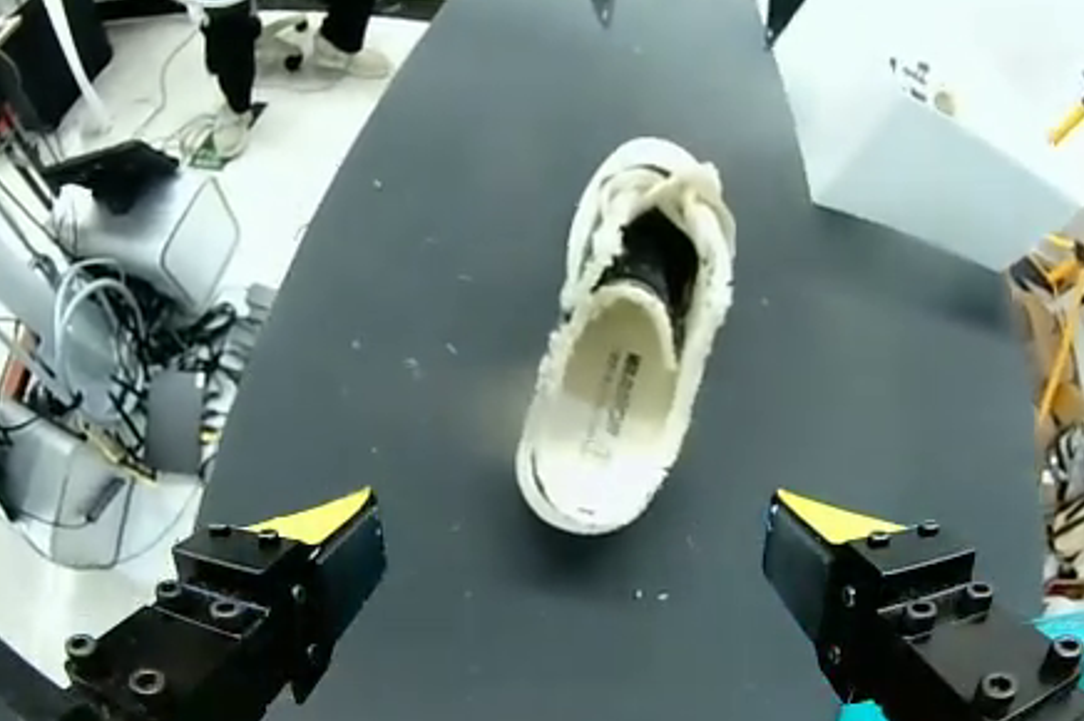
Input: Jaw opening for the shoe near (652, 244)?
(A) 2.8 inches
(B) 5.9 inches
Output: (A) 2.8 inches
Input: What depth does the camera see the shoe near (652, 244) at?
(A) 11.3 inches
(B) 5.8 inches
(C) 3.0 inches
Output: (A) 11.3 inches
